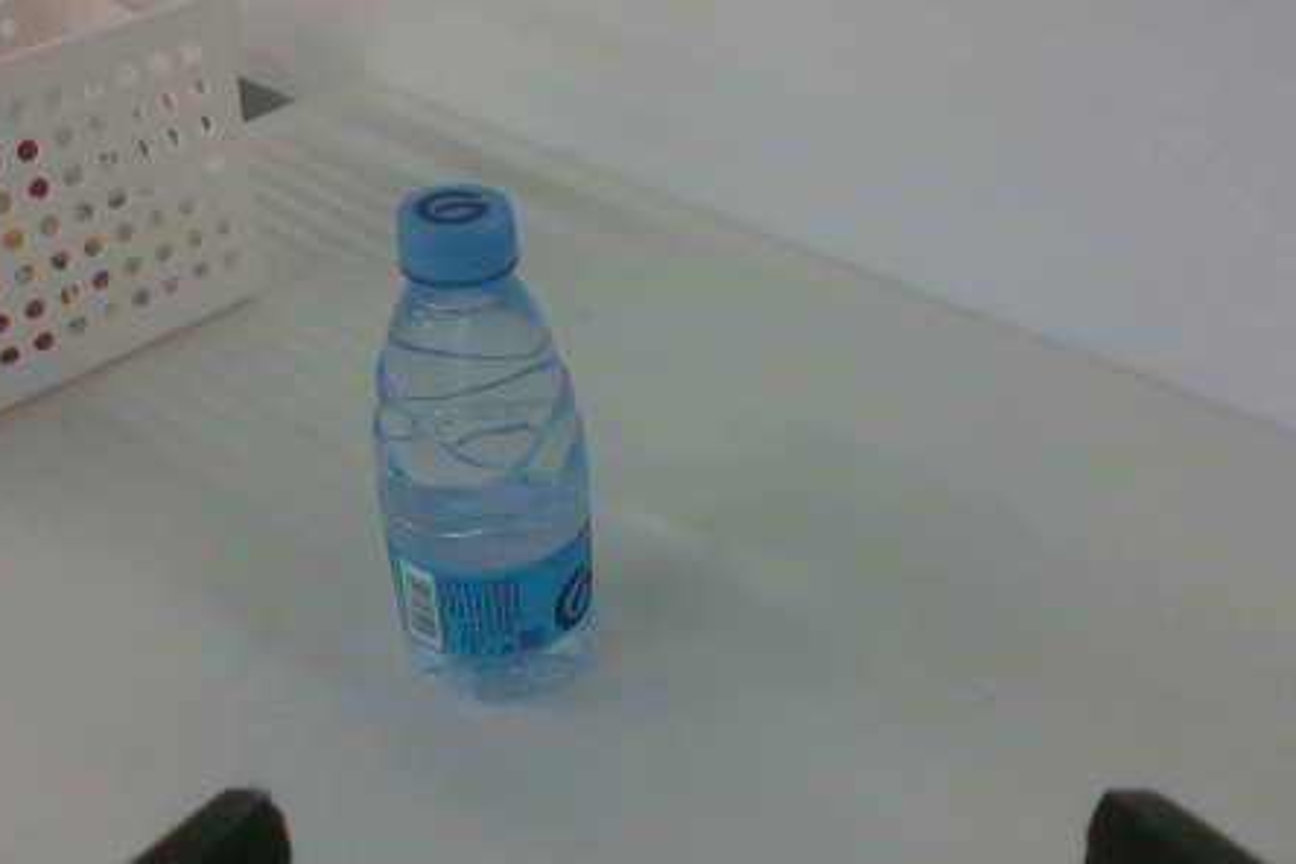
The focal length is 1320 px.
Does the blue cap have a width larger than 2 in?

No

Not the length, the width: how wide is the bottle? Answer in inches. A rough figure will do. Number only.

2

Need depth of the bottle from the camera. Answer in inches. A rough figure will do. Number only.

15

